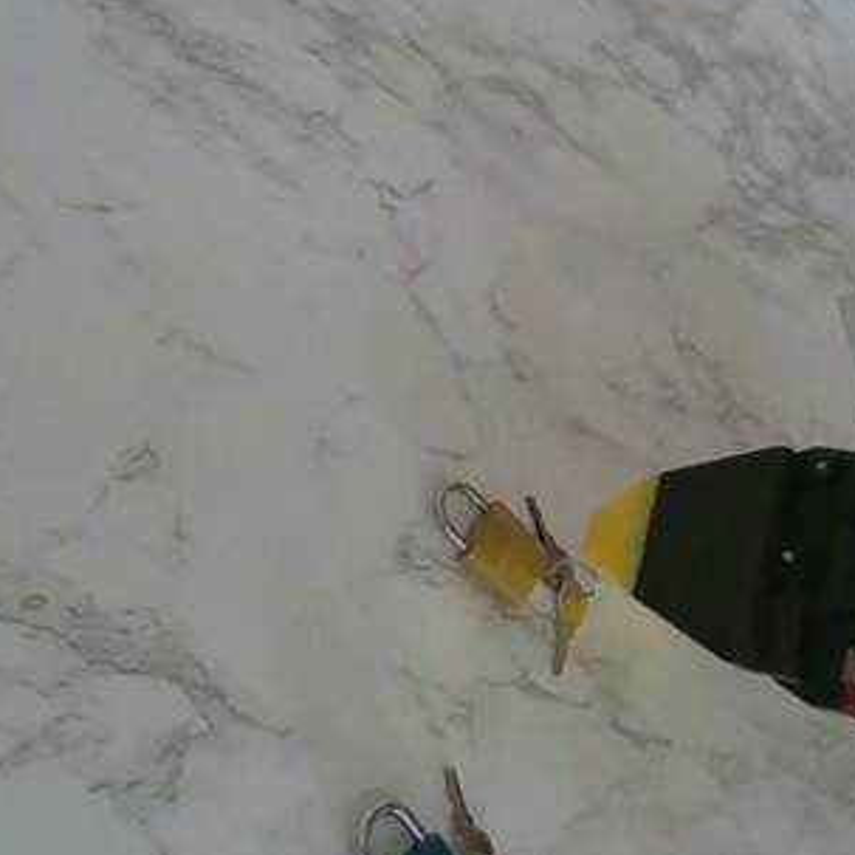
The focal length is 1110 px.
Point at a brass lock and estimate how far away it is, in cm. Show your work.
Position in the image: (506, 557)
Edge pixels: (440, 494), (534, 588)
Size in the image = sqrt((534 - 440)**2 + (588 - 494)**2) = 133 px
Physical size ~ 4.1 cm
Depth = focal length * physical size / size in the image = 1110 * 4.1 / 133 = 34.2 cm
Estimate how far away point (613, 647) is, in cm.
37.0
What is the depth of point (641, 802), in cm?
35.5
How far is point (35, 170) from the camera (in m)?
0.29
